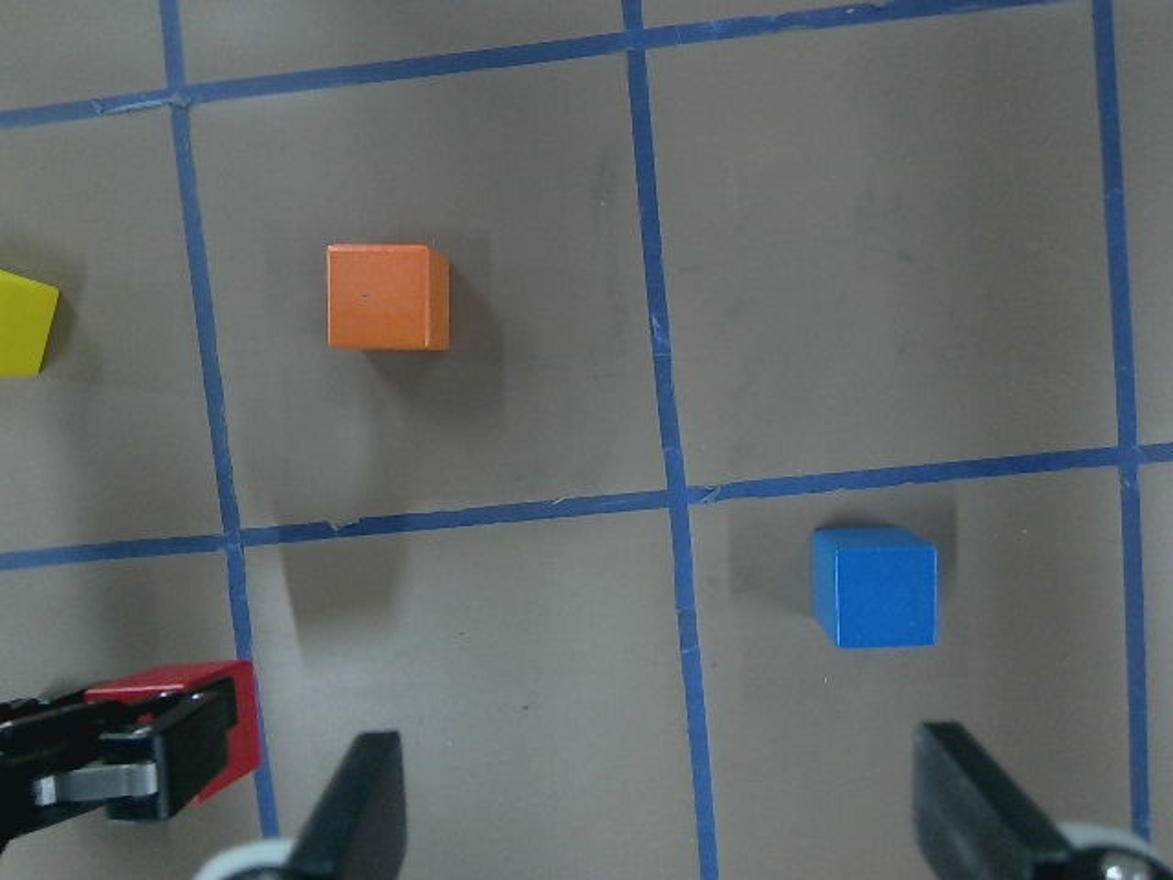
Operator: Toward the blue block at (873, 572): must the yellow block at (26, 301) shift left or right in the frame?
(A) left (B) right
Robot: B
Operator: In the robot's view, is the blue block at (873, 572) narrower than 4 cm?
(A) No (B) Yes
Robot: A
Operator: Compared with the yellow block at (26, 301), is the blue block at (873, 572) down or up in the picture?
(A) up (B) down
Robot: B
